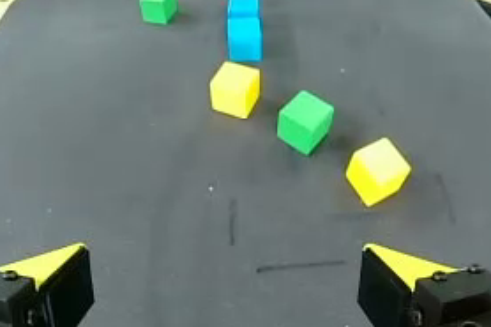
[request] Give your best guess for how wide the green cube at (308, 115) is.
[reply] 0.035m
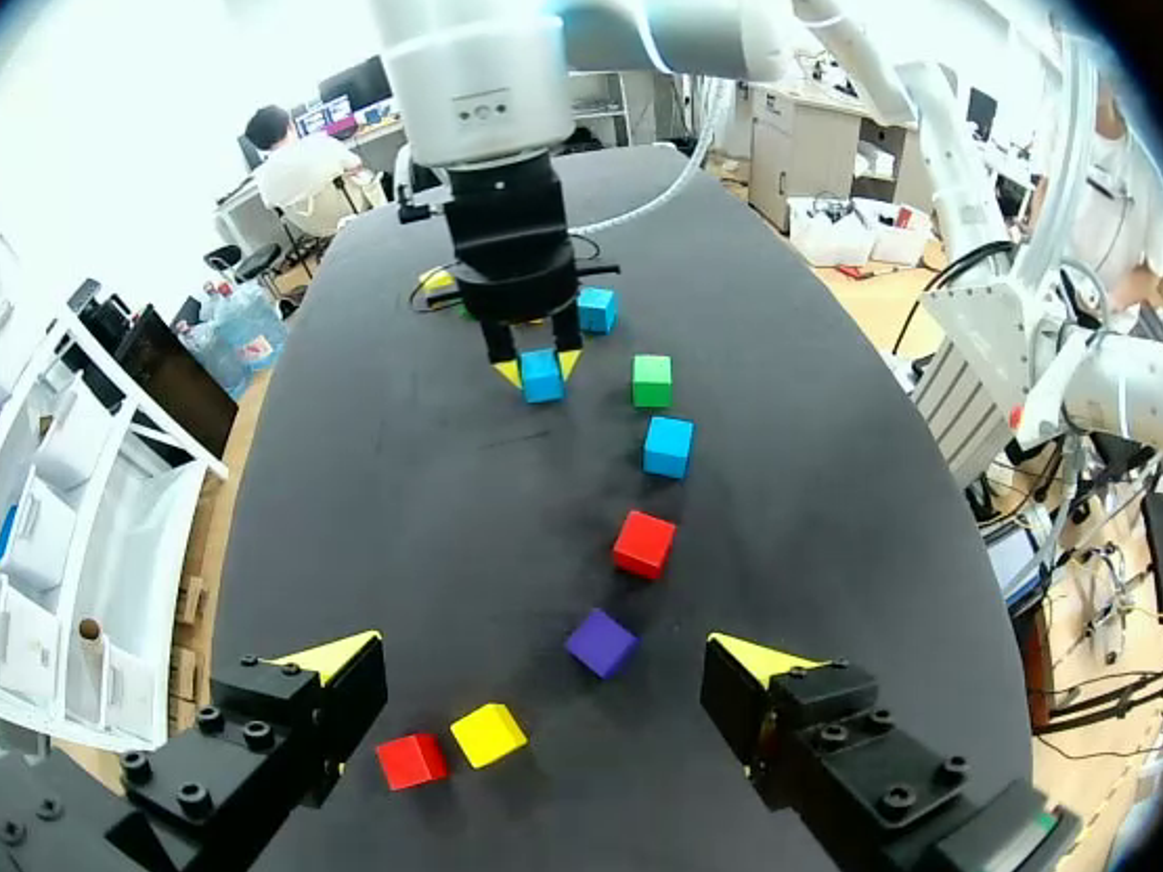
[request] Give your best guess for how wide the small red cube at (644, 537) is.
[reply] 0.032m
